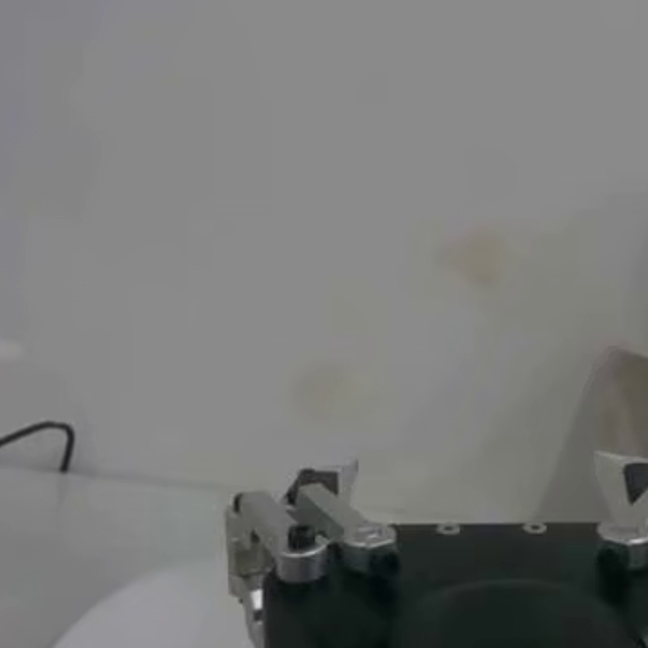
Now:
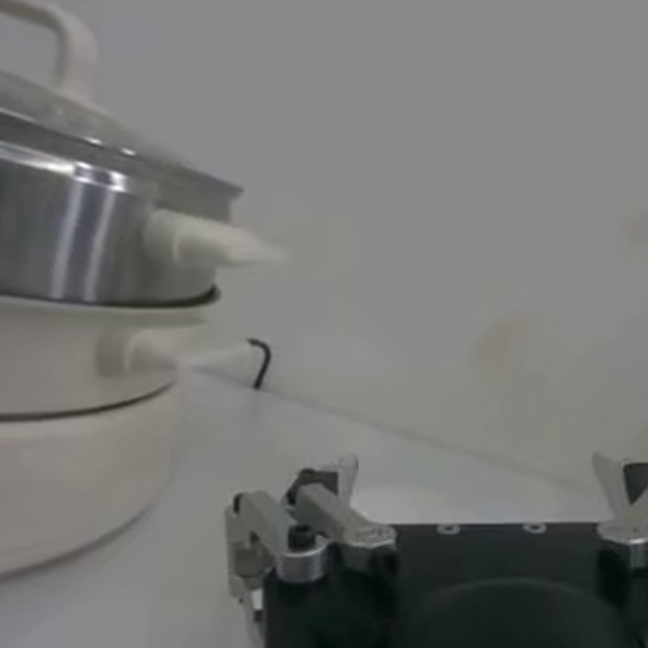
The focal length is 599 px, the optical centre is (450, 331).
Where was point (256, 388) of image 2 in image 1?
[62, 470]
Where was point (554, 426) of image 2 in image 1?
[386, 460]
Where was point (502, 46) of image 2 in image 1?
[284, 96]
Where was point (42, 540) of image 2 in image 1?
out of view
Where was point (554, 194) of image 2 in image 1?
[355, 236]
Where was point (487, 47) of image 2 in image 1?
[269, 98]
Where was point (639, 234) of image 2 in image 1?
[442, 265]
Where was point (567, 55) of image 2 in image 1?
[349, 101]
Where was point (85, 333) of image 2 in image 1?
out of view
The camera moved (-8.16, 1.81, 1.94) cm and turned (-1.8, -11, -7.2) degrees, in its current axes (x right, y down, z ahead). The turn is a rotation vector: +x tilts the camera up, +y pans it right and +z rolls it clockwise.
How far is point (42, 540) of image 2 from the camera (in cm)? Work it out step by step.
In image 1: out of view, so can't triangulate
Estimated depth ~ 29.6 cm
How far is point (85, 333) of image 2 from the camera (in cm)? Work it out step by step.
In image 1: out of view, so can't triangulate
Estimated depth ~ 27.7 cm
